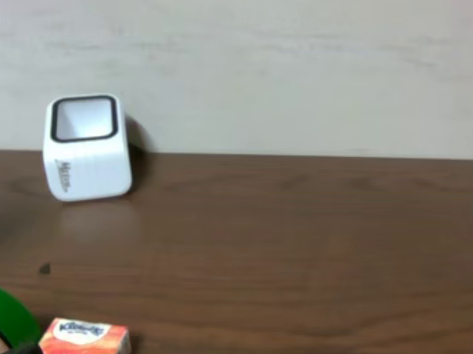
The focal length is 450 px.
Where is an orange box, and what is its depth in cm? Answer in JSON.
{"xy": [86, 349], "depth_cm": 27.9}
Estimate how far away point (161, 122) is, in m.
0.59
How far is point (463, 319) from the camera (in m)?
0.34
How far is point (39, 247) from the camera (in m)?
0.42
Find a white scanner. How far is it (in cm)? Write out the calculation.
Position in the image: (86, 142)
Opposite edges: (44, 152), (126, 142)
Size in pixels = sqrt((126 - 44)**2 + (152 - 142)**2) = 83 px
Actual size ~ 8.4 cm
Distance from the camera = focal length * actual size / size in pixels = 450 * 8.4 / 83 = 45.5 cm
